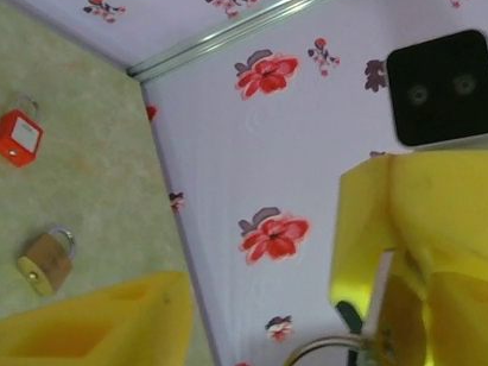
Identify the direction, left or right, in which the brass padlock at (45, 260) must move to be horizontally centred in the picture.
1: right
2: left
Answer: 1: right
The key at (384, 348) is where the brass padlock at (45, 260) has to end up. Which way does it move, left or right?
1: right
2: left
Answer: 1: right
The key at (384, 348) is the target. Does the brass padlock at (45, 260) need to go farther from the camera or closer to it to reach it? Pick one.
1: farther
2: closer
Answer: 2: closer
